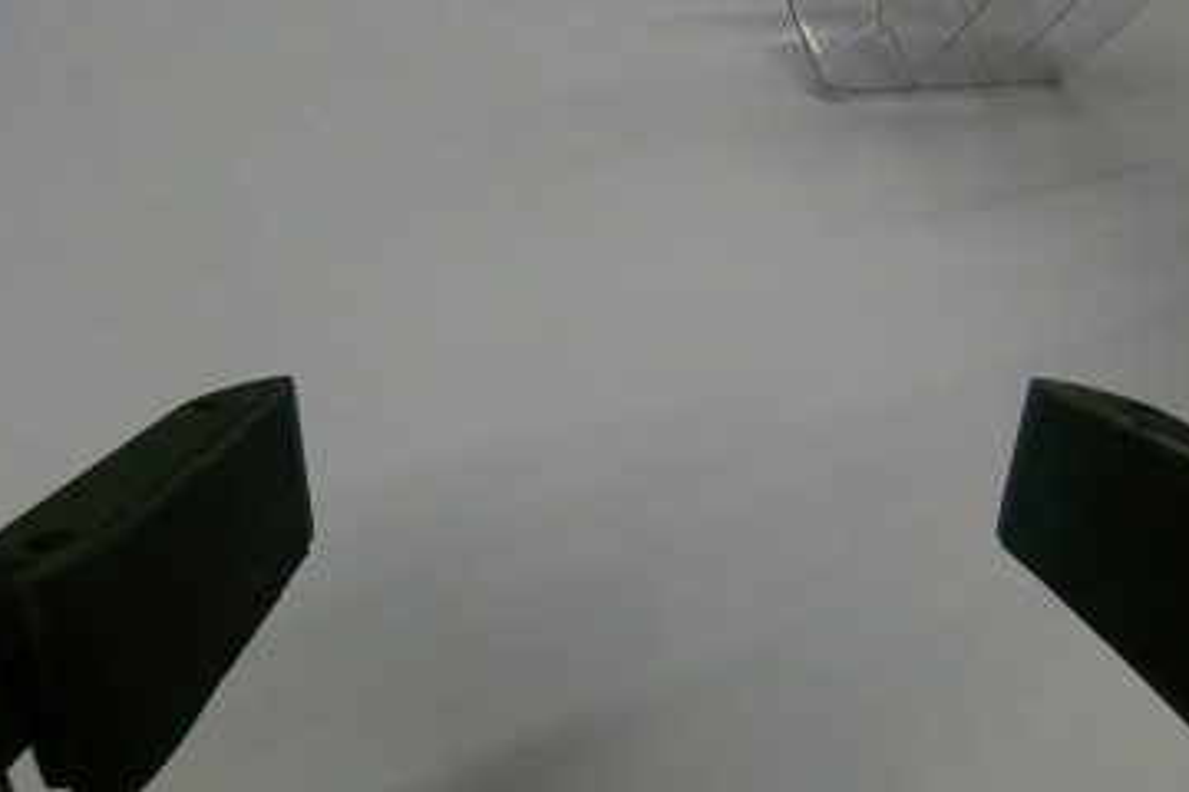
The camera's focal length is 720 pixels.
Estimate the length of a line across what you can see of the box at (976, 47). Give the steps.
Real span ≈ 13.3 cm
Opposite edges: (804, 47), (1098, 47)
Span in pixels = 1098 - 804 = 294 px
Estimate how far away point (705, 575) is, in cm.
16.4
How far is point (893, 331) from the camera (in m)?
0.218
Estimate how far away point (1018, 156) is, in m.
0.285
